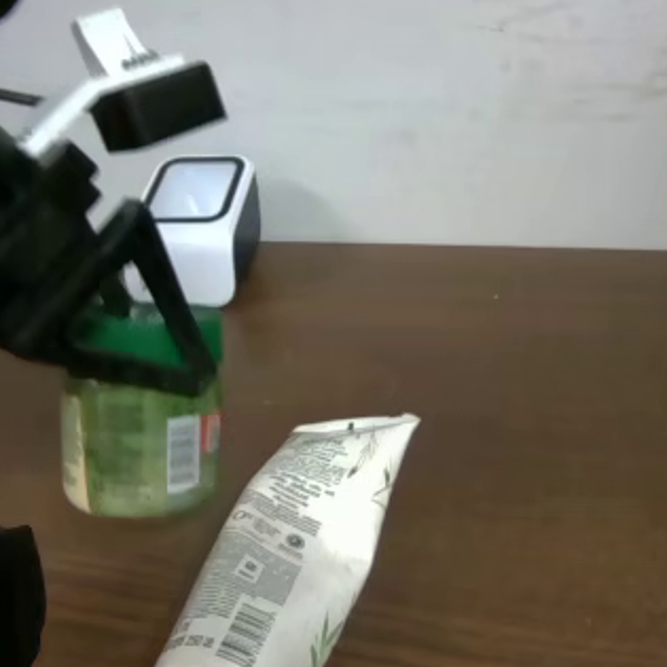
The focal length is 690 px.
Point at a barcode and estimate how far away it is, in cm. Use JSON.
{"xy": [240, 646], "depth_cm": 22.8}
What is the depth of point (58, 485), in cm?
37.3
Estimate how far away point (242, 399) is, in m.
0.435
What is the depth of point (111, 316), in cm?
27.7
